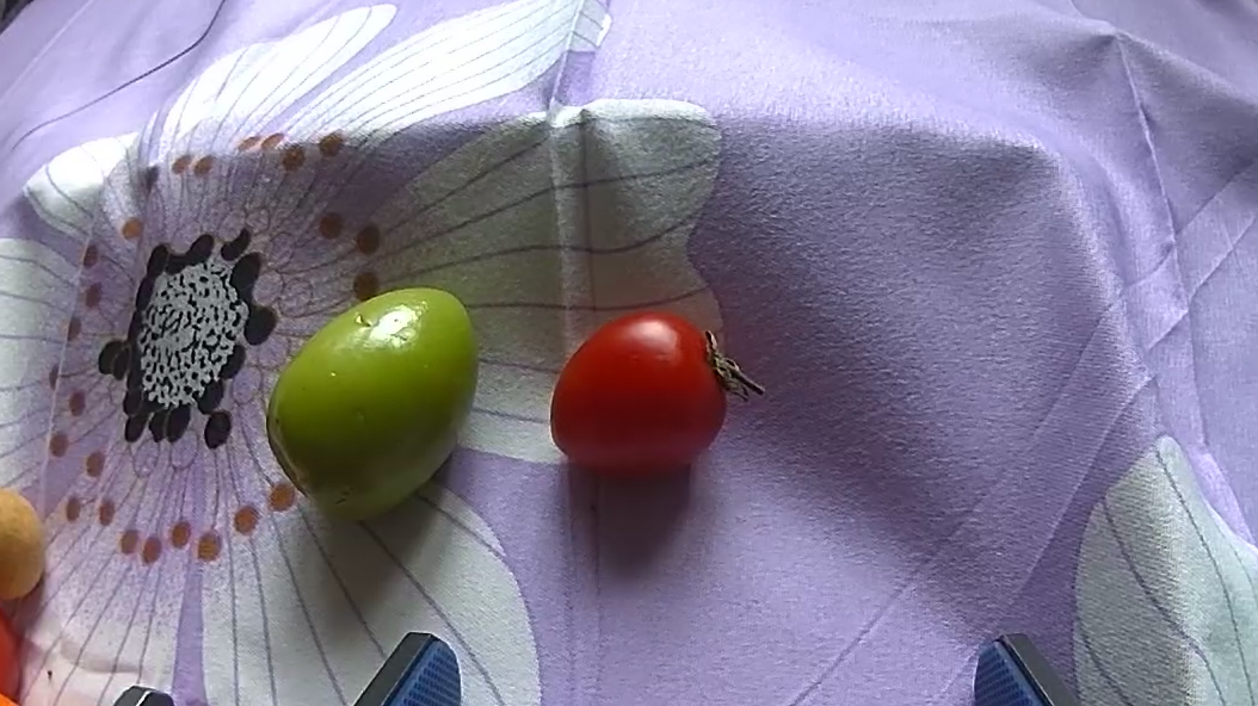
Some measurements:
Q1. If this picture were projected onto a screen, which side would the green oval fruit near [371, 404] be on for the audience in front: right or left?
A1. left

Q2. If someone at the camera is told to take the rightmost of the two, which do they pick, the red plum tomato near [641, 395] or the green oval fruit near [371, 404]?
A2. the red plum tomato

